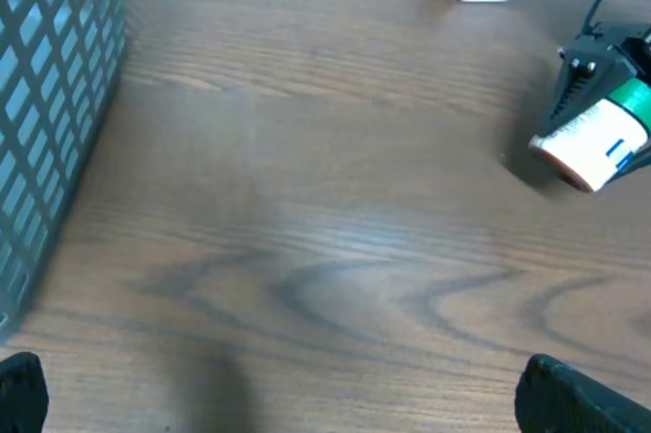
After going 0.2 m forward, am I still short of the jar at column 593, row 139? Yes.
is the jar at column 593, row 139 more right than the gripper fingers Yes.
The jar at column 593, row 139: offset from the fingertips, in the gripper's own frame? Right: 0.239 m; down: 0.048 m; forward: 0.287 m.
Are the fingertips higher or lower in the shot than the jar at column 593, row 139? Lower.
